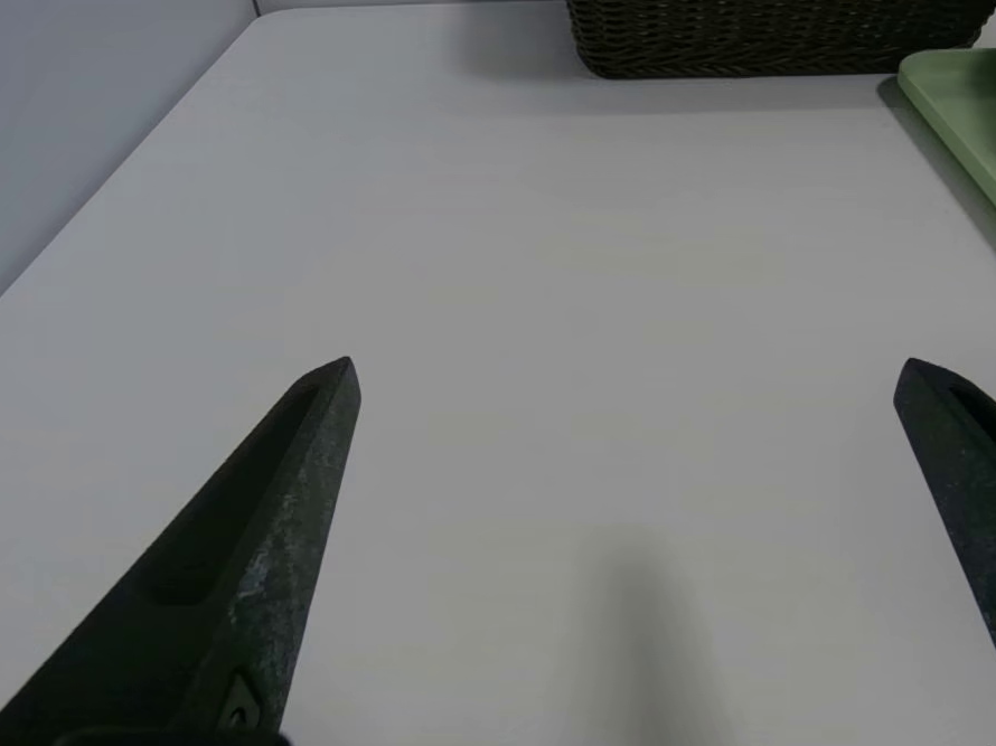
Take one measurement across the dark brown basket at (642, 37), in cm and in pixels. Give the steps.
True size ≈ 23.0 cm
Edge pixels: (575, 39), (975, 39)
Size in the image = 975 − 575 = 400 px
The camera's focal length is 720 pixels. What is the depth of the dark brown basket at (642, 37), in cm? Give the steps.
Distance = focal length × true size / size in the image = 720 × 23.0 / 400 = 41.4 cm
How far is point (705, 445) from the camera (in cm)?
23.5
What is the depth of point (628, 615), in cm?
19.7
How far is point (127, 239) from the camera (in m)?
0.333
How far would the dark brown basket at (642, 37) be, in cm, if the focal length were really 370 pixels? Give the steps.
Distance = focal length × true size / size in the image = 370 × 23.0 / 400 = 21.3 cm
